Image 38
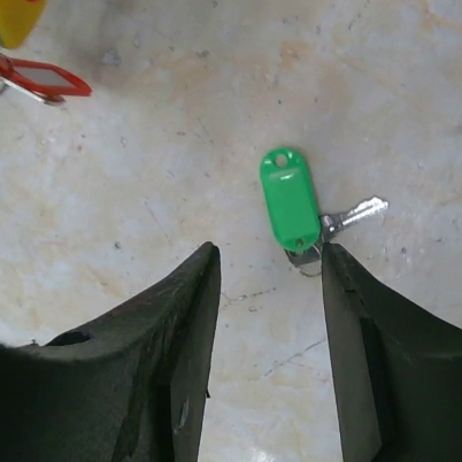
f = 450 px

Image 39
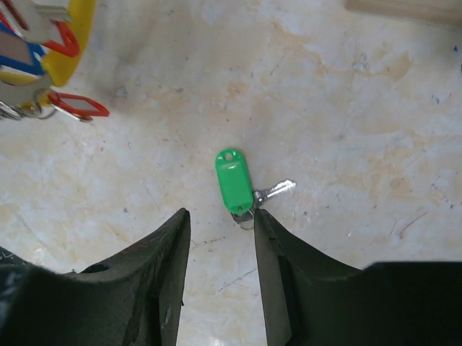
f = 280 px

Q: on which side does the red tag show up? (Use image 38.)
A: left
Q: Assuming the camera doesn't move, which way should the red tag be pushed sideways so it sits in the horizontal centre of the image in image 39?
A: right
